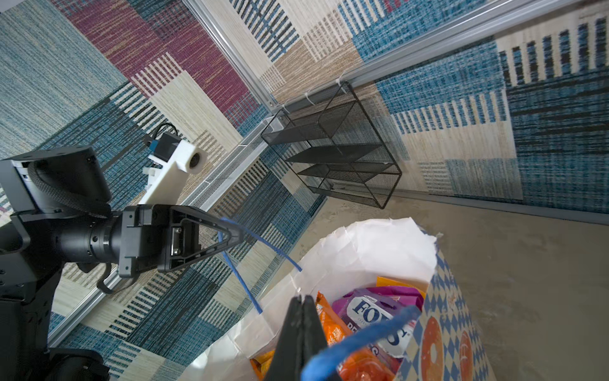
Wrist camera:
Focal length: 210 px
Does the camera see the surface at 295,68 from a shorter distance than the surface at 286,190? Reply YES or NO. YES
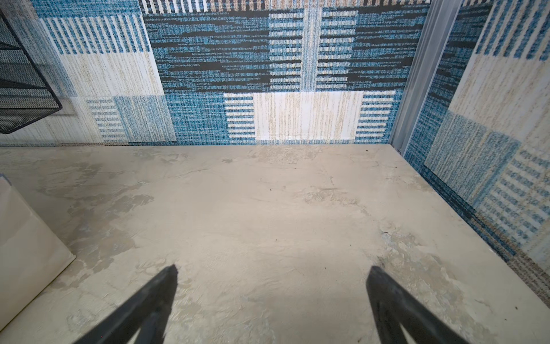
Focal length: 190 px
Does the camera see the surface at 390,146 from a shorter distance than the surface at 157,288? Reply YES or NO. NO
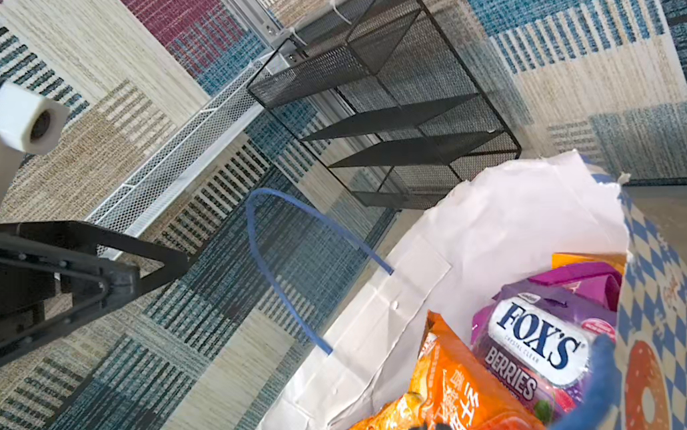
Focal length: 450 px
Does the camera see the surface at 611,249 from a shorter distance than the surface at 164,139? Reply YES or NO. YES
